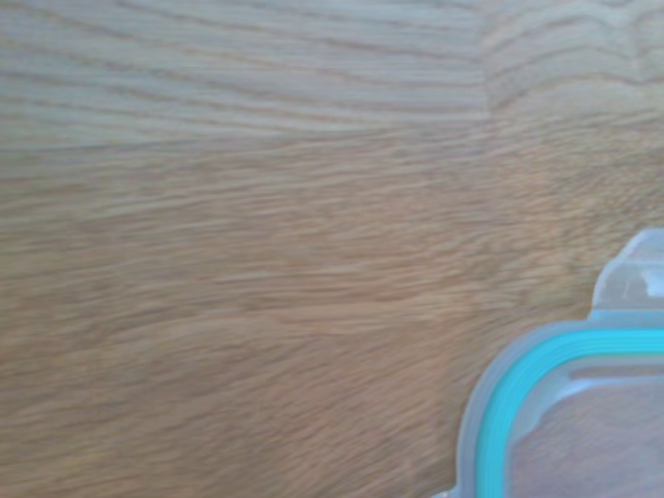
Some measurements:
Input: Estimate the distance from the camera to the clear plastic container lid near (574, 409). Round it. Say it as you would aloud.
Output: seventeen centimetres
